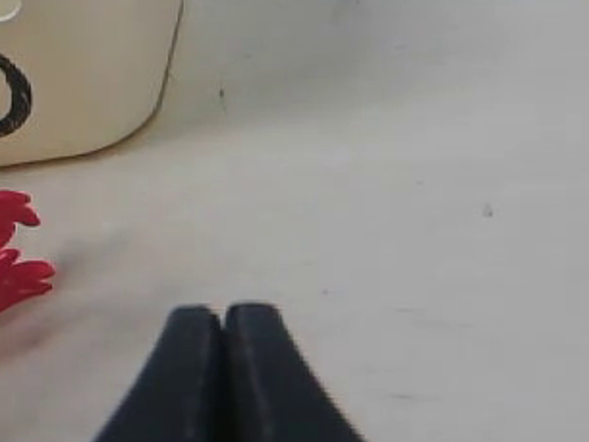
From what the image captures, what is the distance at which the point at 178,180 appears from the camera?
1.544 ft

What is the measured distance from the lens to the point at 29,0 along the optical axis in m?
0.44

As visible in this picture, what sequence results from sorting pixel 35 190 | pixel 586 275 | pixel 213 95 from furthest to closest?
pixel 213 95 > pixel 35 190 > pixel 586 275

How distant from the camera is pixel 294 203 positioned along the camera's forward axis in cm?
43.9

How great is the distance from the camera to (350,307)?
0.38 metres

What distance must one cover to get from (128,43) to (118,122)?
42mm

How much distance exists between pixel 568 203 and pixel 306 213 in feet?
0.36

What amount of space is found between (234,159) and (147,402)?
1.271ft

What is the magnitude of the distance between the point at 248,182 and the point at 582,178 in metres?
0.15

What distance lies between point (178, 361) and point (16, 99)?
1.329ft

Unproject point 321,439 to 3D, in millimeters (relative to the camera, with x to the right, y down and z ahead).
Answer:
(2, 19, 87)

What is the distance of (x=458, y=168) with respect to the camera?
1.436 ft

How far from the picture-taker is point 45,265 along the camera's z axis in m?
0.42

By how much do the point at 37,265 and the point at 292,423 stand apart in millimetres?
339

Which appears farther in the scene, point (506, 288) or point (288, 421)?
point (506, 288)

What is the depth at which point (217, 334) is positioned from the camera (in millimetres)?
108

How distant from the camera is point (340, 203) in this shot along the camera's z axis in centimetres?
43.3

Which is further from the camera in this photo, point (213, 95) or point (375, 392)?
point (213, 95)

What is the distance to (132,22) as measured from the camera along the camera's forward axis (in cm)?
48.9

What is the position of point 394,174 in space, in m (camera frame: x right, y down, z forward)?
(0.046, -0.022, 0.444)

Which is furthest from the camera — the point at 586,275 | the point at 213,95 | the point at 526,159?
the point at 213,95

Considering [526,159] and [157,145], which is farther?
[157,145]

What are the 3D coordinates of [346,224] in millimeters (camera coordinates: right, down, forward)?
(23, 1, 422)
